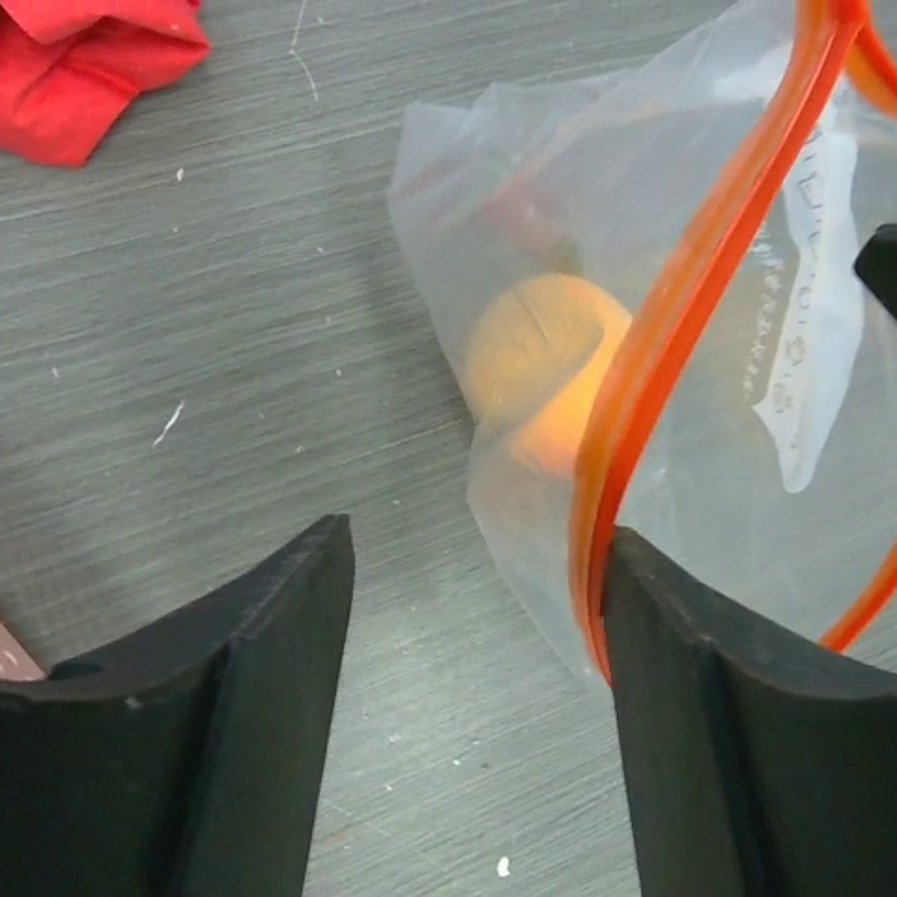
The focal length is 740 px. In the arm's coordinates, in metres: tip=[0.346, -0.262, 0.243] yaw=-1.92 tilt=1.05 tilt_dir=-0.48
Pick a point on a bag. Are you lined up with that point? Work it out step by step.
Bag: pixel (759, 496)
Spot straight below the gripper: (379, 552)
Gap right in the picture ≈ 0.207 m
Gap up in the picture ≈ 0.033 m
Picture right, in the arm's axes = (cos(yaw), sin(yaw)) = (cos(-1.92), sin(-1.92)) = (-0.342, -0.940)
Picture up, in the arm's axes = (-sin(yaw), cos(yaw)) = (0.940, -0.342)
Move = gap right · picture right + gap up · picture up = 0.207 · (-0.342, -0.940) + 0.033 · (0.940, -0.342) = (-0.040, -0.206) m
New position = tip + move = (0.346, -0.262) + (-0.040, -0.206) = (0.306, -0.468) m
Length of the move = √((-0.040)² + (-0.206)²) = 0.210 m
Lined up (within 0.02 m)? 0.210 ≥ 0.02, so no
